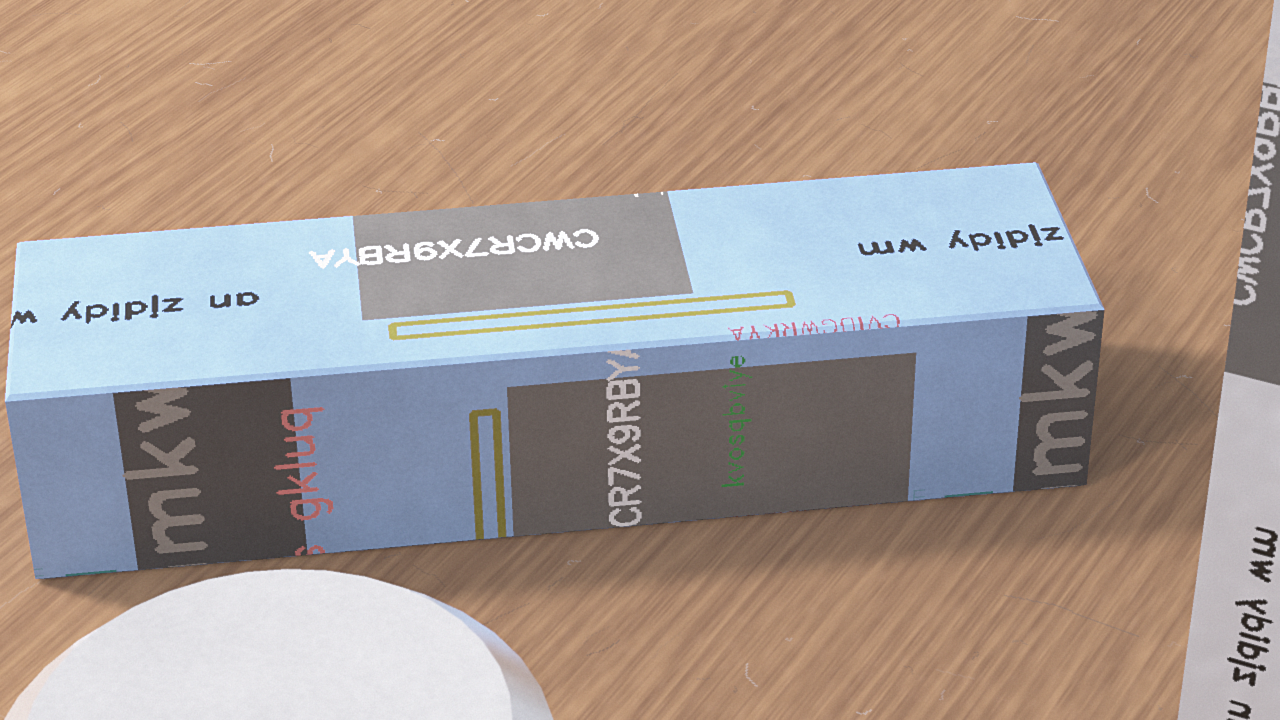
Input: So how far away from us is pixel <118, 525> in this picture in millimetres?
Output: 488 millimeters
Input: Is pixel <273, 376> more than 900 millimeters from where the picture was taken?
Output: no
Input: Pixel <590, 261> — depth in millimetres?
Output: 500 millimeters
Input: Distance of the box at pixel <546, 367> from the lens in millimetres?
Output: 480 millimeters
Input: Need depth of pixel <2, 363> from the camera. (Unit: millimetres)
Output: 544 millimeters
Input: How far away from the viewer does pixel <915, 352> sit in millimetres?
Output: 489 millimeters
